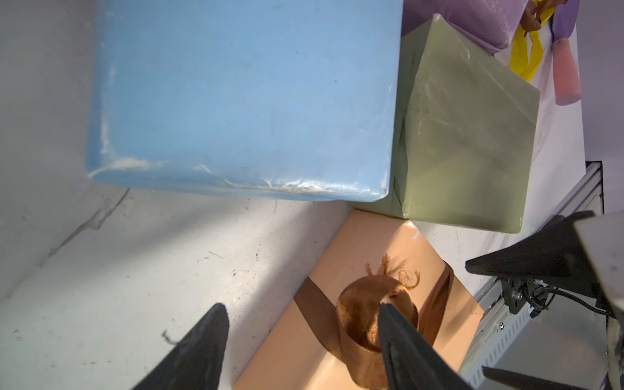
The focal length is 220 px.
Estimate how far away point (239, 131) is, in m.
0.09
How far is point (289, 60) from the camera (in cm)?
9.3
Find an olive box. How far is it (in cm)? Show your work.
Position in the image: (466, 135)
Endpoints: (434, 223), (486, 52)
Span in pixels = sqrt((486 - 434)^2 + (223 - 52)^2) = 179 px
Real span: about 13.0 cm
Depth = focal length * real span / span in pixels = 220 * 13.0 / 179 = 16.0 cm
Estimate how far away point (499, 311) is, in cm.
33.2
